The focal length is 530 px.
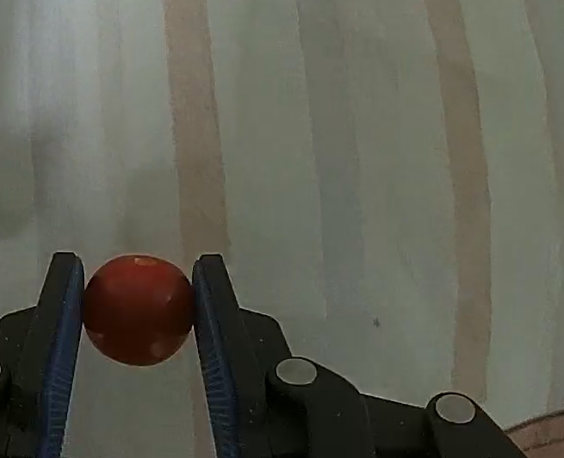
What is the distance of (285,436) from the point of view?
0.243ft

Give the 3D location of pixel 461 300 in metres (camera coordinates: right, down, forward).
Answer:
(0.058, 0.024, 0.163)

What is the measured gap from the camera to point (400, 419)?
8.0 centimetres

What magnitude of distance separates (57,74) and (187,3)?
0.05m

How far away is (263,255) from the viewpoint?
157 millimetres

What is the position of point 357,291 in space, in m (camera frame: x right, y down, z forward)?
(0.023, 0.019, 0.160)

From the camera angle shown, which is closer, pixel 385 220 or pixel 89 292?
pixel 89 292

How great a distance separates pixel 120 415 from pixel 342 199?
3.76 inches

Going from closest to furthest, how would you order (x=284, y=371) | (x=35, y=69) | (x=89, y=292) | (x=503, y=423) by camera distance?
(x=284, y=371), (x=89, y=292), (x=35, y=69), (x=503, y=423)

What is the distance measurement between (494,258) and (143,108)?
12.0 centimetres

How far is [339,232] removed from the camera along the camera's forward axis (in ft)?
0.52

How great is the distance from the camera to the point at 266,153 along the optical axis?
0.507 feet

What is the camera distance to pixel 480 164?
16.0 centimetres

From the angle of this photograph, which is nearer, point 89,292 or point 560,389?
point 89,292

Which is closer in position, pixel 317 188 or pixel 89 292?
pixel 89 292

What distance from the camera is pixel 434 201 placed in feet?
0.52

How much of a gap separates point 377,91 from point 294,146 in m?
0.03

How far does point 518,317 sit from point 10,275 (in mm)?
165

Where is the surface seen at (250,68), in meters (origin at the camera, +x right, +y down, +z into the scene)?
(-0.009, -0.047, 0.152)

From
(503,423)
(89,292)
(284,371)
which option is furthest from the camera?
(503,423)

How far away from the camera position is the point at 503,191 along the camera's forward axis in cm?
16.1

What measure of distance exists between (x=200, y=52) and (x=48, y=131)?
5.3 centimetres

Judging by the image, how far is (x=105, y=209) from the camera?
153mm
